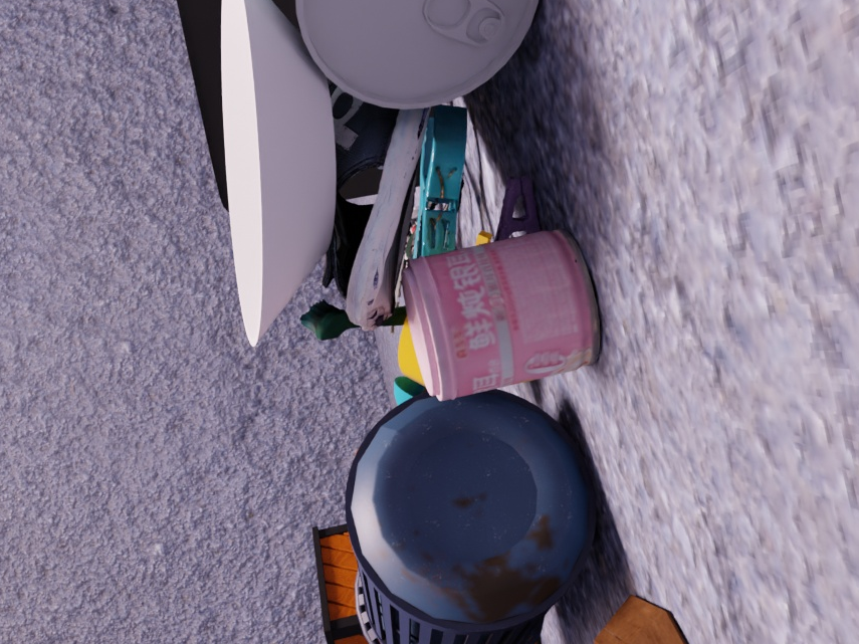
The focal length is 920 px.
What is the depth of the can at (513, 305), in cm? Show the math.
Edge pixels: (410, 336), (595, 295)
True span ≈ 8.7 cm
Apparent span = sqrt((595 - 410)^2 + (336 - 295)^2) = 189 px
Depth = focal length * true span / apparent span = 920 * 8.7 / 189 = 42.3 cm
